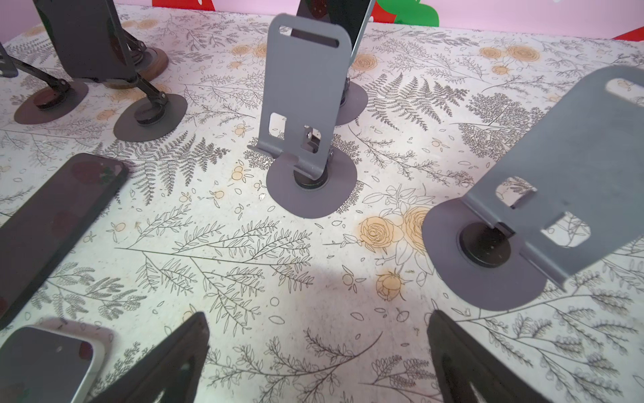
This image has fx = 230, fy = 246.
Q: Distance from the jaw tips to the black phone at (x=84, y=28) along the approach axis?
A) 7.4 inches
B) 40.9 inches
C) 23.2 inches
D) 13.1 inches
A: A)
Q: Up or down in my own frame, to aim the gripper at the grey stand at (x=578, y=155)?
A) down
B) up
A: B)
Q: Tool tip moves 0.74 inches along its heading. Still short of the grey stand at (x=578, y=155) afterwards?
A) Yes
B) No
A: A)
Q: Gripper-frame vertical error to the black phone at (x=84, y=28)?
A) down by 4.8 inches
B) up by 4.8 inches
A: B)
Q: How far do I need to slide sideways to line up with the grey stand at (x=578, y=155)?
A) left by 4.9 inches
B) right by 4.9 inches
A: B)
